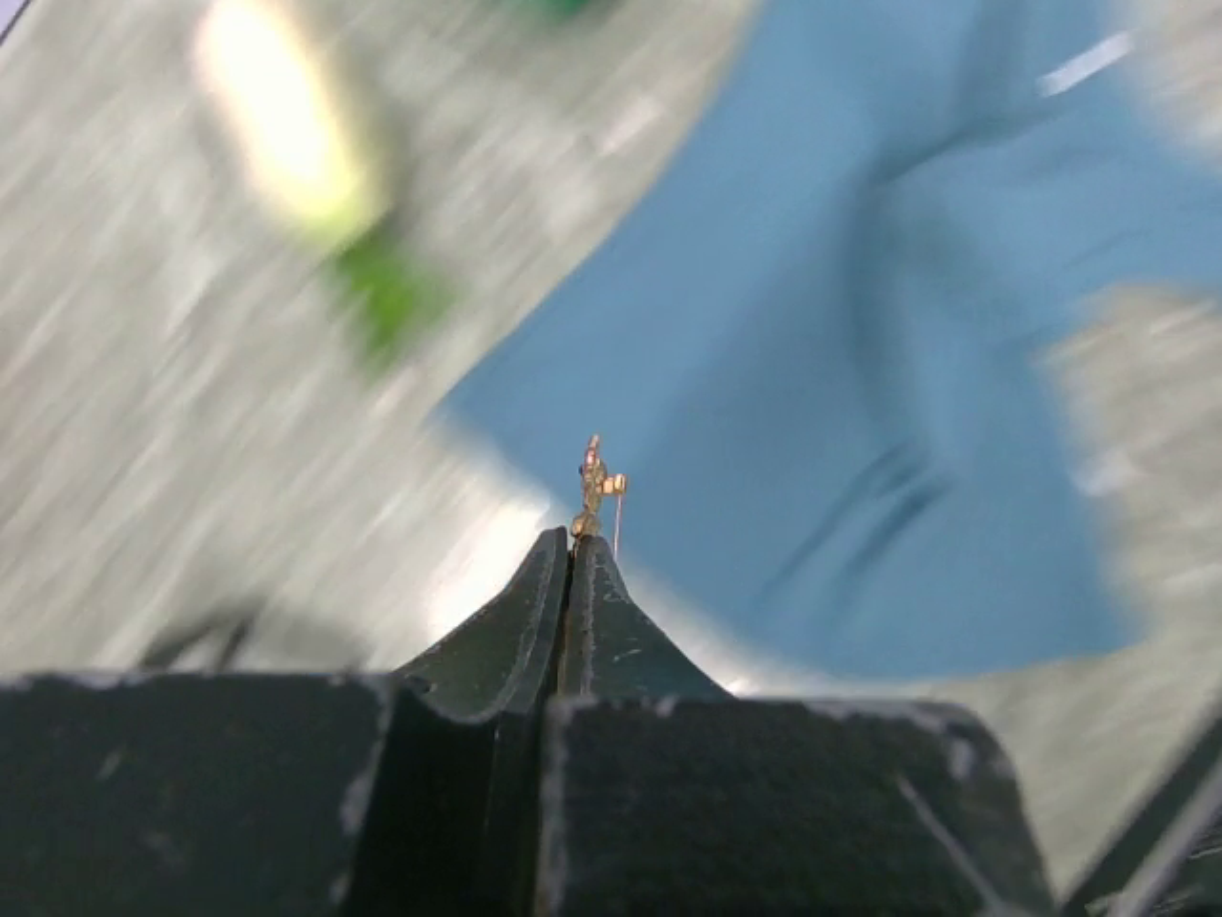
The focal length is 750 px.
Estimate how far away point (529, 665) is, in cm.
8.3
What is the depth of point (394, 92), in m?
0.377
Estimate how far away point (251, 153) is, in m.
0.379
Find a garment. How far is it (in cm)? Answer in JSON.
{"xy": [898, 205], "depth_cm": 32.8}
